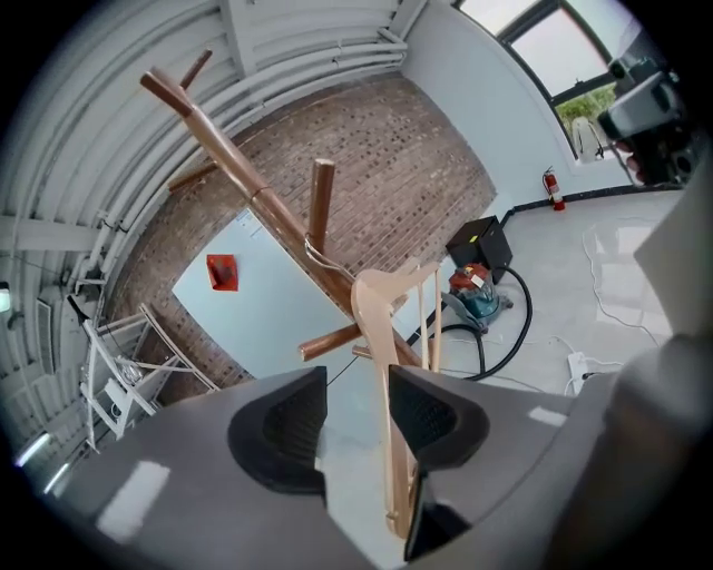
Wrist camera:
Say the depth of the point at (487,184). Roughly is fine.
6 ft

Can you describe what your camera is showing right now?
My gripper is holding a light wooden hanger near a brown wooden coat stand, in a white-floored room with a brick wall behind it.

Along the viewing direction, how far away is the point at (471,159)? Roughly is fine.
5 ft

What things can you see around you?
Wooden hanger, coat stand, brick wall, vacuum cleaner, black box, fire extinguisher, window, white metal frame, cables

